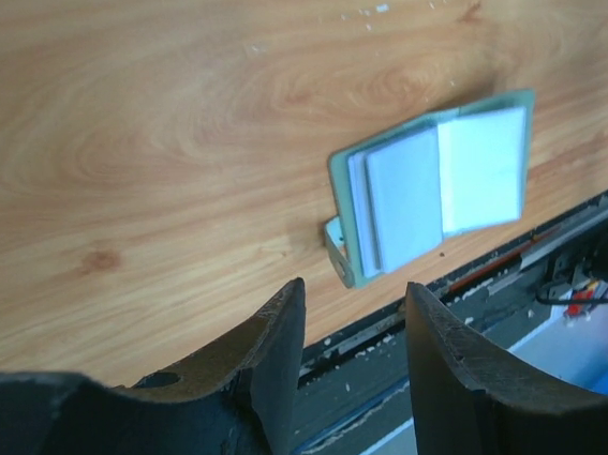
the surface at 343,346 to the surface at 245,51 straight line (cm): 22
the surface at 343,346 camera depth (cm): 35
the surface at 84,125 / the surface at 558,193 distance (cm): 42
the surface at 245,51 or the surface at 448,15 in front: surface at 245,51
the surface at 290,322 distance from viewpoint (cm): 11
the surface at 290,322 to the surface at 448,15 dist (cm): 25
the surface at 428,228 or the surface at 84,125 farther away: surface at 428,228
